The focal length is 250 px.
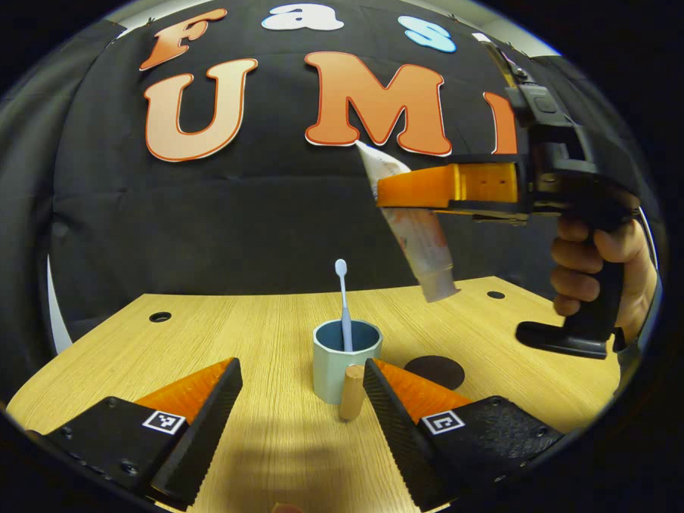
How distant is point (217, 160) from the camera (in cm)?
44.7

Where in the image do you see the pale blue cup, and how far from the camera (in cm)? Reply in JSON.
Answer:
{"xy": [347, 360], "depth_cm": 22.9}

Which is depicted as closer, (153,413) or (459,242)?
(153,413)

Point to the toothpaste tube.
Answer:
[417,230]

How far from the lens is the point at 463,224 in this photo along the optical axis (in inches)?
24.86

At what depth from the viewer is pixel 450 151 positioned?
557 millimetres

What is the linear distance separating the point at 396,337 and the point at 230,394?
367 mm

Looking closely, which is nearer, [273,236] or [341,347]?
[341,347]

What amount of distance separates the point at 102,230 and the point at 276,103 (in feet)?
1.958

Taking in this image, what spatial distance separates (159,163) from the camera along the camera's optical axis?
40.9 cm

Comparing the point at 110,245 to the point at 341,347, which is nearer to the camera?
the point at 341,347

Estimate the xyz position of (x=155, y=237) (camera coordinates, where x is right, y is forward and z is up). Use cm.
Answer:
(-45.9, 46.8, 5.6)

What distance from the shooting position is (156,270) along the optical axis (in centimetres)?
49.7

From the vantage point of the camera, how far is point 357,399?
0.205 meters

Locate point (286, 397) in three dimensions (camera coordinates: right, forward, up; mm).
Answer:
(-65, 262, -212)

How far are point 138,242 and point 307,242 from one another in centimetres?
44.7

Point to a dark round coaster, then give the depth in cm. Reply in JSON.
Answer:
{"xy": [436, 369], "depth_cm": 31.5}

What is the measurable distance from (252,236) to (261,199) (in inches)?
3.97

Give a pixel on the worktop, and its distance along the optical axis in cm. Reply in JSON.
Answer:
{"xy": [243, 335], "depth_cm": 40.2}

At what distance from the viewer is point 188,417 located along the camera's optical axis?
0.062m

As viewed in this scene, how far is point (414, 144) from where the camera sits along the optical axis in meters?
0.532
